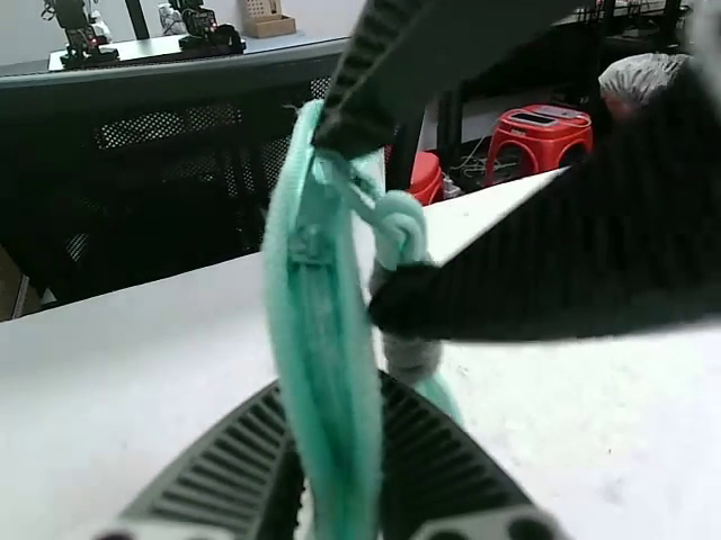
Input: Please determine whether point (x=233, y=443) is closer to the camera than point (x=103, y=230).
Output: Yes.
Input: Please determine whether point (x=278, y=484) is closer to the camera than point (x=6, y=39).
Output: Yes.
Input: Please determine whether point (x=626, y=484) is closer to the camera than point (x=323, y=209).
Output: No.
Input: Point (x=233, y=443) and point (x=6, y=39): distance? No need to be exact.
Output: 207cm.
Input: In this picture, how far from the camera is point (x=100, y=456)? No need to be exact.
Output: 32cm.
